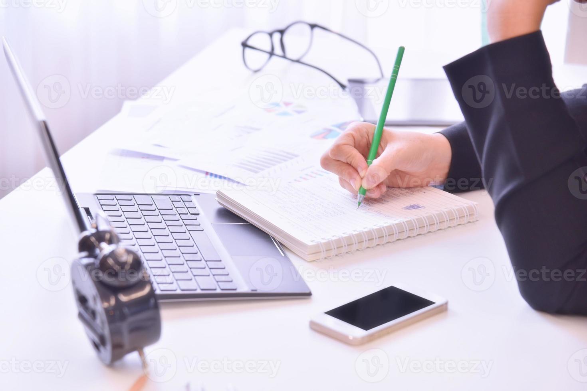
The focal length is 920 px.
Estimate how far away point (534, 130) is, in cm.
64.9
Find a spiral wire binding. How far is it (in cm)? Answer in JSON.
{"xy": [396, 230], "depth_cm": 72.2}
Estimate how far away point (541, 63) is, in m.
0.656
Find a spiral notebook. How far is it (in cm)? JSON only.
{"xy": [336, 213], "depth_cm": 74.5}
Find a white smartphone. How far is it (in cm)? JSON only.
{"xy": [378, 313], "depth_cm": 61.9}
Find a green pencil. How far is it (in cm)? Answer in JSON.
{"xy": [381, 119], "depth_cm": 79.9}
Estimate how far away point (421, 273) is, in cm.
67.4
